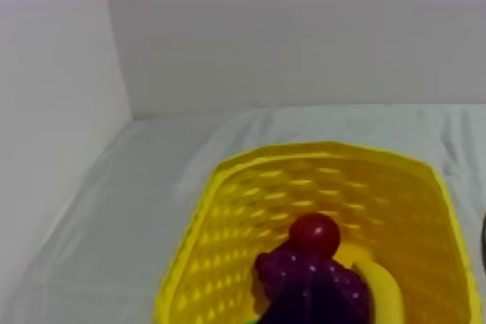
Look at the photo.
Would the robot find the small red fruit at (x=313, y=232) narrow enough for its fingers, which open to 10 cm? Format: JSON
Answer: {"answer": true}
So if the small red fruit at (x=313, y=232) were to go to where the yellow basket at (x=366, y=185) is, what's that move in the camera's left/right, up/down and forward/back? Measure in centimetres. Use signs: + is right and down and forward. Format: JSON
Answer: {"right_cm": 5.0, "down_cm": -4.3, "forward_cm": 1.3}
